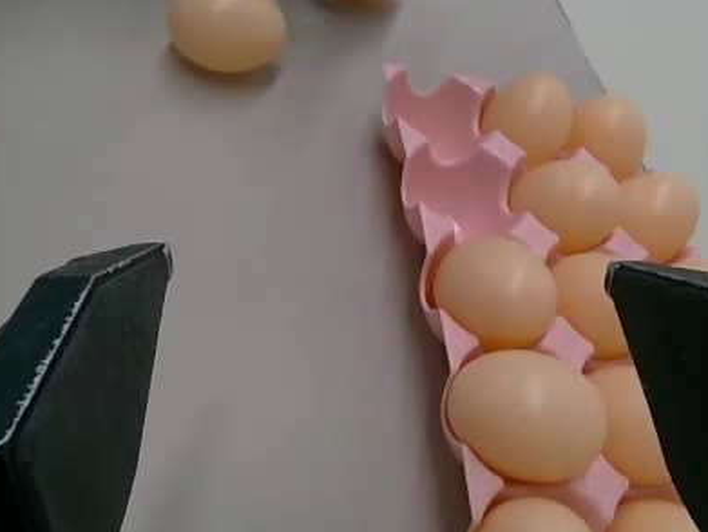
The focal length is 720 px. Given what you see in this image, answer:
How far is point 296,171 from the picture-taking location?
0.292 meters

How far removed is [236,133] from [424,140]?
3.01 inches

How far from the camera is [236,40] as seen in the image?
28.5 cm

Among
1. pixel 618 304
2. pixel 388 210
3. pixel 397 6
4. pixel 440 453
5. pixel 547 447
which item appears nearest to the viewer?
pixel 618 304

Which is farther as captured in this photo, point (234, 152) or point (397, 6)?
point (397, 6)

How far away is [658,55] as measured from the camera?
0.461 m

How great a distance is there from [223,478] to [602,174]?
18.7 cm

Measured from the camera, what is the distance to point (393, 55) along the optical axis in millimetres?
358

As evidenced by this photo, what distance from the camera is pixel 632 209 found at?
0.302 metres

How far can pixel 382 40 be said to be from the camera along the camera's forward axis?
1.186ft

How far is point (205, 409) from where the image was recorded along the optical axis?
0.733 feet

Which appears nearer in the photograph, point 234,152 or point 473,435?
point 473,435

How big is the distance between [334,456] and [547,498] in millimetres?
67

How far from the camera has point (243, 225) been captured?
266 millimetres

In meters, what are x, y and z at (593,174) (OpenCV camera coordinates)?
(0.097, -0.037, 0.287)

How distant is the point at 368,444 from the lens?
0.789 feet

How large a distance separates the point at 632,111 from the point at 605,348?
0.439 ft

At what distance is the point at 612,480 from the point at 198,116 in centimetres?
20.1

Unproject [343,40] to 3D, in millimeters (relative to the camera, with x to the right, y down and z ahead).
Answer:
(-5, -112, 349)

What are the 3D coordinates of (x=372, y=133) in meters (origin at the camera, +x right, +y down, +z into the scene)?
(0.009, -0.060, 0.322)

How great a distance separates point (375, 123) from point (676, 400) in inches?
9.99

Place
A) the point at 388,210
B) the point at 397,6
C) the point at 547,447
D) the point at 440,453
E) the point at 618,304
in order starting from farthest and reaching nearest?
the point at 397,6, the point at 388,210, the point at 440,453, the point at 547,447, the point at 618,304
